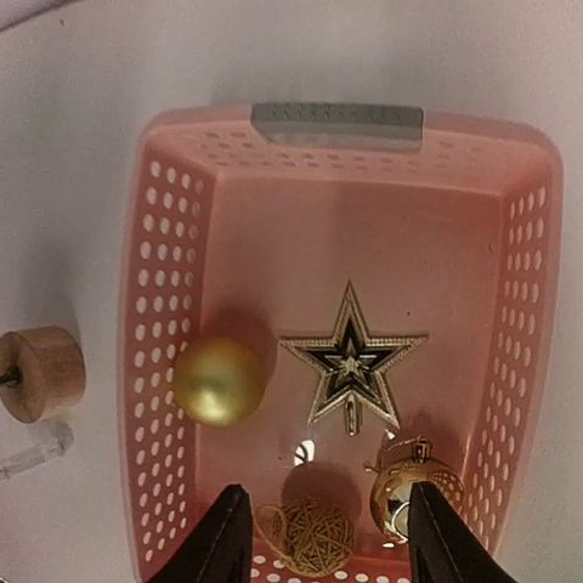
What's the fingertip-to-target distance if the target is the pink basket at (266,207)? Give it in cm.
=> roughly 20.9cm
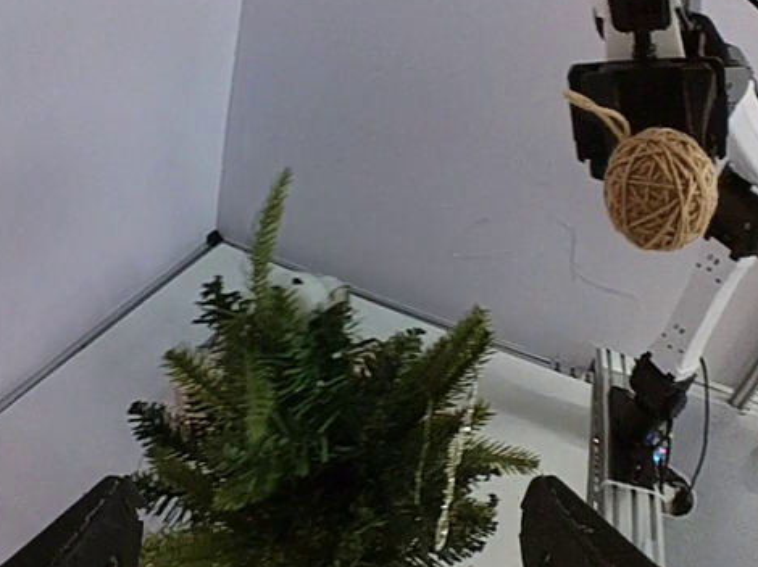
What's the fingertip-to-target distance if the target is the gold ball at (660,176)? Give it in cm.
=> roughly 20.2cm
